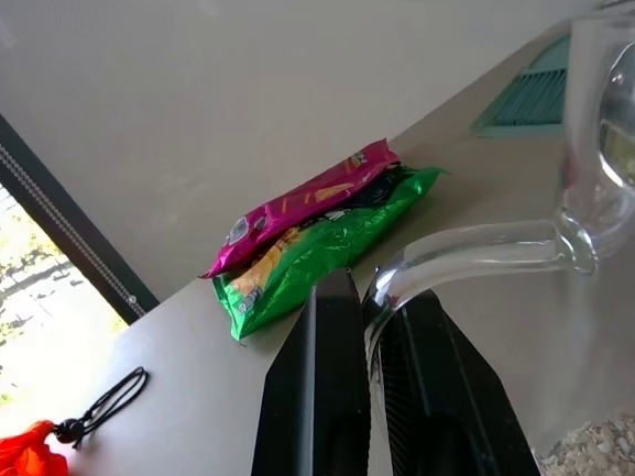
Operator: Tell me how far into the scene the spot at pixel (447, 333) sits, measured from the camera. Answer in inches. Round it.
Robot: 3 in
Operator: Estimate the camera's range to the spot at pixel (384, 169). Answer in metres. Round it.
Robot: 0.37 m
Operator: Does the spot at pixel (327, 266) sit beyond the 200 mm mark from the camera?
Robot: yes
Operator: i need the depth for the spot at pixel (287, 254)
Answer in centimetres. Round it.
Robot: 33 cm
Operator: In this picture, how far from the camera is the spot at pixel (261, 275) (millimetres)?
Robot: 327 mm
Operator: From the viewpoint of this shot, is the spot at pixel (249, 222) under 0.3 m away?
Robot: no
